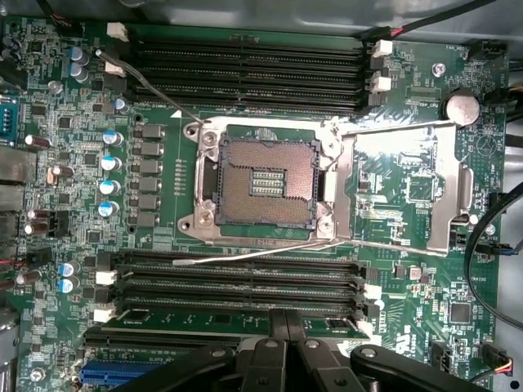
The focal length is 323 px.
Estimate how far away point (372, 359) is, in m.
0.096
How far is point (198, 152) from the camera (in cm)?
18.8
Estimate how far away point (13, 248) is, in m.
0.187
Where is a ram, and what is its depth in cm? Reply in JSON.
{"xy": [196, 320], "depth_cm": 17.7}
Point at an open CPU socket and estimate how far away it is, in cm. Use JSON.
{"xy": [258, 185], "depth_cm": 19.1}
